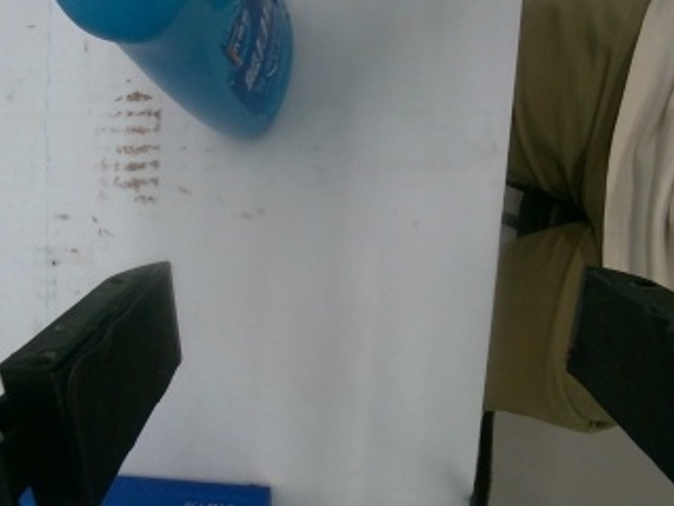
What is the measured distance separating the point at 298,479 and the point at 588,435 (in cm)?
90.2

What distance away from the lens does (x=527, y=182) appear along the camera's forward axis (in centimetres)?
44.9

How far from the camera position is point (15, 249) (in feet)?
0.996

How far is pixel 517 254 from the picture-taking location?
430mm

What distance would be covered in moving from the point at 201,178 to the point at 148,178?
0.035m

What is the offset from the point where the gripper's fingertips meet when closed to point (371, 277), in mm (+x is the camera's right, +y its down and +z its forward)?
(15, 8, 182)

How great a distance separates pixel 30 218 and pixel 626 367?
34.2 centimetres

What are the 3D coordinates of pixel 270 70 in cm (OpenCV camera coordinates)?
(-3.5, -9.6, 24.1)

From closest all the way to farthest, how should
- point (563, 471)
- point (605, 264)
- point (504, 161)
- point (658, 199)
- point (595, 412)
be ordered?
1. point (504, 161)
2. point (658, 199)
3. point (605, 264)
4. point (595, 412)
5. point (563, 471)

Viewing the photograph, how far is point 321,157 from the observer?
29.2 centimetres

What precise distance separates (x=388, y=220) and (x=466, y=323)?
8.3cm

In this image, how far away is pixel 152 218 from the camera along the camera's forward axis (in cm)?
29.8

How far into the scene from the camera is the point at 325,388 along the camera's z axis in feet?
0.993

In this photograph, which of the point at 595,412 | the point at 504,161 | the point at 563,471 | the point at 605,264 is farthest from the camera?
the point at 563,471

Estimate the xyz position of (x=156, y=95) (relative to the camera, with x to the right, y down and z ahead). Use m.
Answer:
(-0.117, -0.101, 0.292)

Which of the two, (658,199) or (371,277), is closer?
(371,277)

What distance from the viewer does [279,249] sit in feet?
0.974

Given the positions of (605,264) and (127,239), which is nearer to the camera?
(127,239)

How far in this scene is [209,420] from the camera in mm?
307

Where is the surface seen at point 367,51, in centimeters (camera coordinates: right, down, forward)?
(1.9, -12.6, 28.6)

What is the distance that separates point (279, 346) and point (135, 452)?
12.6 centimetres

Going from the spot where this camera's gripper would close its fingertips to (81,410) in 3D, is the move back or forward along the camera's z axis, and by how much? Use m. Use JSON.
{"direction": "back", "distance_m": 0.052}

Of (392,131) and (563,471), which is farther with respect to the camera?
(563,471)

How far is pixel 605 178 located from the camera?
1.228 feet

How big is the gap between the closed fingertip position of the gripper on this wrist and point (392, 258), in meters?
0.183

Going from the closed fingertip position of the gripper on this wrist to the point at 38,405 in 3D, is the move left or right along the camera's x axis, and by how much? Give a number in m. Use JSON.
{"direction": "left", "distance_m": 0.046}

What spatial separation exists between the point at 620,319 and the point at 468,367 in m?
0.231
